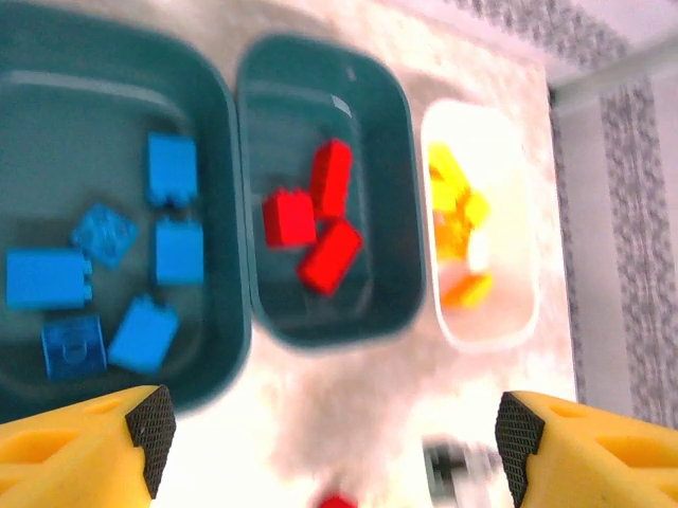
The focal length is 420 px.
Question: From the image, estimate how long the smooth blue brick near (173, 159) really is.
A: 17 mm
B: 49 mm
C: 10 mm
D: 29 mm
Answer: B: 49 mm

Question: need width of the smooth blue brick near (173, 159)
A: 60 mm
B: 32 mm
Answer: B: 32 mm

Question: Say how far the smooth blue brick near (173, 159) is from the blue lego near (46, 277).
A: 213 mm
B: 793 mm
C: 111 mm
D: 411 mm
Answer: C: 111 mm

